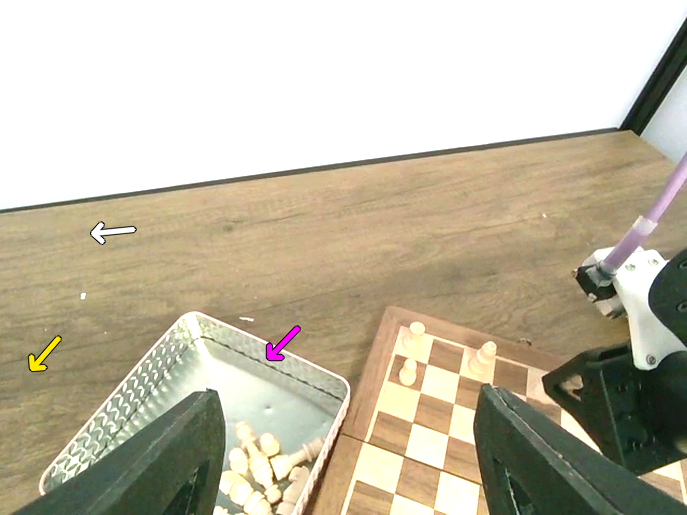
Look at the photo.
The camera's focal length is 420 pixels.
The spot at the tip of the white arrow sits 52 centimetres from the camera.
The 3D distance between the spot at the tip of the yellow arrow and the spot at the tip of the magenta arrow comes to 23 centimetres.
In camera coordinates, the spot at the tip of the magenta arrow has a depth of 39 centimetres.
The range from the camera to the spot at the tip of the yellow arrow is 40 centimetres.
